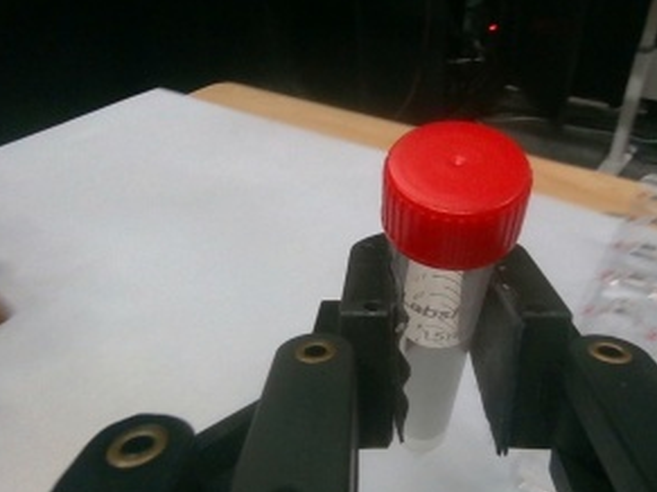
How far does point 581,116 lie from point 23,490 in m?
2.112

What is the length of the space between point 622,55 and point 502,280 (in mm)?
2123

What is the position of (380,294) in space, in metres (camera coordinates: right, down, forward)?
(0.008, 0.008, 0.076)

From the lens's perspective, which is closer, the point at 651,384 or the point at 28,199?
the point at 651,384

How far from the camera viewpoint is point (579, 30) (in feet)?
4.469

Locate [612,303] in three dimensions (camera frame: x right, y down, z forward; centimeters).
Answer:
(11.1, 2.2, 17.9)

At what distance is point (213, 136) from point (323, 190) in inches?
6.47

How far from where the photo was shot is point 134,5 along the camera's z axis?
1187 mm

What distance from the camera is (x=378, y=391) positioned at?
76 millimetres

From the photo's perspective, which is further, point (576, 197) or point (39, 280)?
point (576, 197)

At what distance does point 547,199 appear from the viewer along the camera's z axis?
14.30 inches

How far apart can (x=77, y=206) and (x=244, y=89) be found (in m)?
0.318

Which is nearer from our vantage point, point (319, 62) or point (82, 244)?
point (82, 244)

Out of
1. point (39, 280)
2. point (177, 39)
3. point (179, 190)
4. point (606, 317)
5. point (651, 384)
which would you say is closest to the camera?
point (651, 384)

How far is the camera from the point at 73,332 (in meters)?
0.304

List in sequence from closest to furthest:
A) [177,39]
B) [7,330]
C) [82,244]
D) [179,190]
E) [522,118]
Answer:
[7,330]
[82,244]
[179,190]
[177,39]
[522,118]

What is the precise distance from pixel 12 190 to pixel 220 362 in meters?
0.300

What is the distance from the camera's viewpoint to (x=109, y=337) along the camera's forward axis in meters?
0.297

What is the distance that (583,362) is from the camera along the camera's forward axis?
2.50 inches

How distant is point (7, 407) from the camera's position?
265mm

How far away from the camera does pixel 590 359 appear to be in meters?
0.064

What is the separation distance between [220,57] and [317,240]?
1.277 m

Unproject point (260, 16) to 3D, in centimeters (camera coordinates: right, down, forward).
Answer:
(-20.0, -69.4, 152.0)
